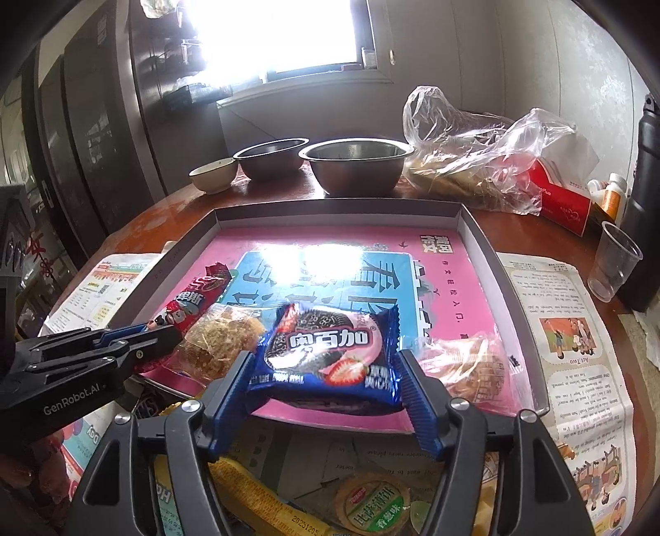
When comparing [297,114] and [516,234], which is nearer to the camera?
[516,234]

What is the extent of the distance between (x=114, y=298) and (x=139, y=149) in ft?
2.466

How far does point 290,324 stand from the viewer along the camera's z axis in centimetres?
11.1

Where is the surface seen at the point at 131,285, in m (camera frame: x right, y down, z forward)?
(-0.261, -0.005, 0.264)

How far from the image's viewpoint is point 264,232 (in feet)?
0.939

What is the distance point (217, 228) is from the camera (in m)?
0.300

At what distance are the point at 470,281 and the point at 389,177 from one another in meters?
0.197

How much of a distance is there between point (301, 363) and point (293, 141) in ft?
1.852

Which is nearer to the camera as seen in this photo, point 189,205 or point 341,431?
point 341,431

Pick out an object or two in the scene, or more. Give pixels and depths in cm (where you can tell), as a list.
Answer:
- stick (202, 293): 17.9 cm
- pink book (454, 289): 18.8 cm
- plastic bag (474, 157): 23.7 cm
- blue strawberry cookie pack (330, 346): 10.1 cm
- cup (615, 264)

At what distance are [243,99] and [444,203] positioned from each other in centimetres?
131.9

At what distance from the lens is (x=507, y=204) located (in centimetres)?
28.8

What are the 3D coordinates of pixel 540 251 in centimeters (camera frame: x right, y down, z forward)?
(26.2, -4.6, 22.8)

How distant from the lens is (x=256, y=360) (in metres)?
0.101

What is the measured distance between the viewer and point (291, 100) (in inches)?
40.24

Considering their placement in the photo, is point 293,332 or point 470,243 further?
point 470,243

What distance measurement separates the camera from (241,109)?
41.18 inches

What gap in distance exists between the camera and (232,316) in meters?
0.153
